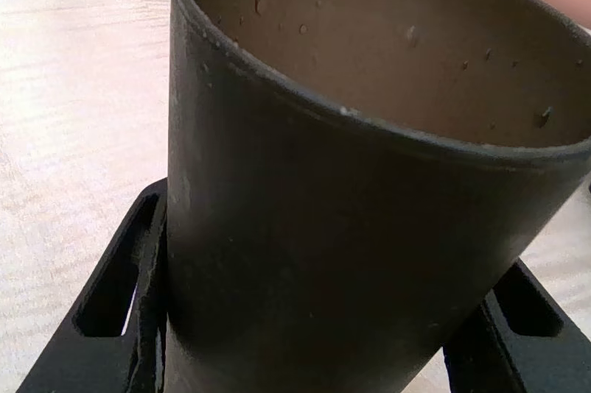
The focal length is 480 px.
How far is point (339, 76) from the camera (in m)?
0.12
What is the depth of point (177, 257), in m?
0.09
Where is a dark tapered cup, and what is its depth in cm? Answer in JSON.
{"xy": [402, 107], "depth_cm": 11.4}
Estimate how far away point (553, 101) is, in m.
0.09
